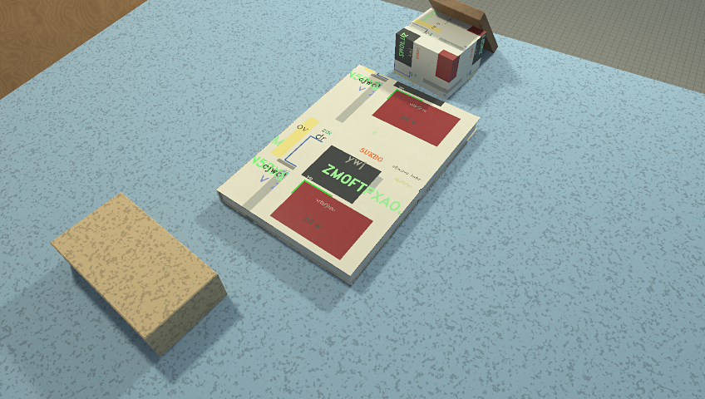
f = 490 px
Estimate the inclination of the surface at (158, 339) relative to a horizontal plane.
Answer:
90°
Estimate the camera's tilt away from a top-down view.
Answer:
38°
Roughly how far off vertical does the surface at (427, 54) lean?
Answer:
1°
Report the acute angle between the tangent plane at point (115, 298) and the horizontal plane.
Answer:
0°
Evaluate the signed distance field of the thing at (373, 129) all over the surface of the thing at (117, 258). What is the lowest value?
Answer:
5.5 centimeters
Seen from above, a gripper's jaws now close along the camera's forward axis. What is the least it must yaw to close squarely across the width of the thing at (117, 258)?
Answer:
40°
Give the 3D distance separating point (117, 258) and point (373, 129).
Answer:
23.6 centimeters
